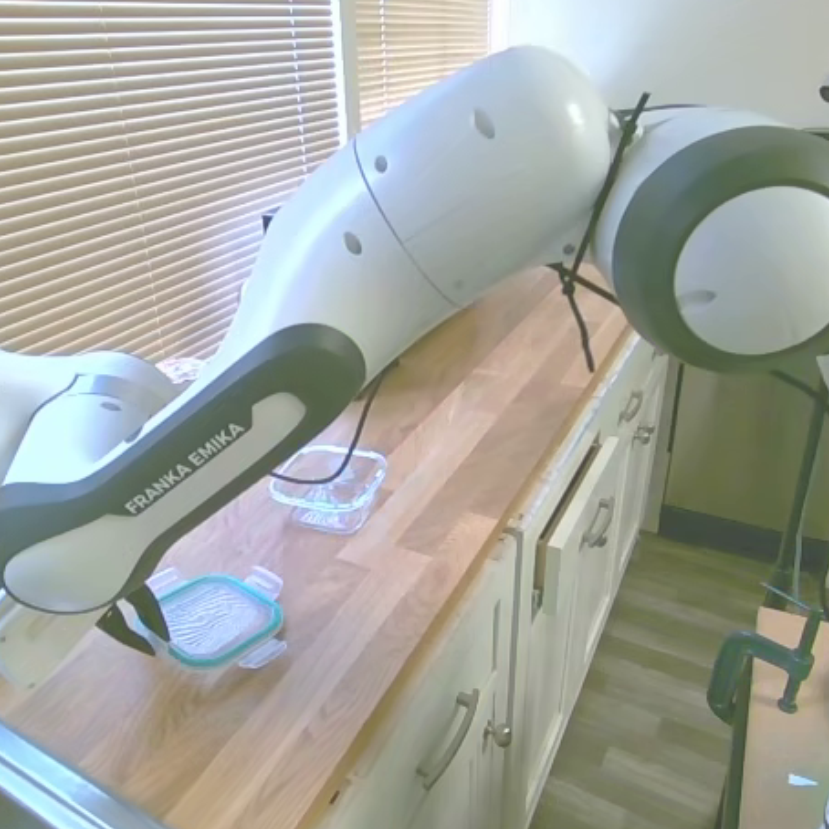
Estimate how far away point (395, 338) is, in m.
0.382
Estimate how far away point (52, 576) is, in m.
0.397
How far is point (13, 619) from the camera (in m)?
0.539
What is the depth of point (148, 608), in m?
0.661
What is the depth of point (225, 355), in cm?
36.9
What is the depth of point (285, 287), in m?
0.361
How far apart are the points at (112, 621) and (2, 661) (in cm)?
10.2
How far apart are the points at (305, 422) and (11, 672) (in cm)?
35.6
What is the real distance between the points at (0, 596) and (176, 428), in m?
0.283
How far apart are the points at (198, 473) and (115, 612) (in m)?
0.317
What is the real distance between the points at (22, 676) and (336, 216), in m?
0.443
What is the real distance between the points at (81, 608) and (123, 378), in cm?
14.7
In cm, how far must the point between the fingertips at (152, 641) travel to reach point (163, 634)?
1.6
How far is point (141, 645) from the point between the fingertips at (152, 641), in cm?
2.7
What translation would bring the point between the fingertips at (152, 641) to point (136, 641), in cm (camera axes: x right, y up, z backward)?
-0.6, 1.1, 3.3
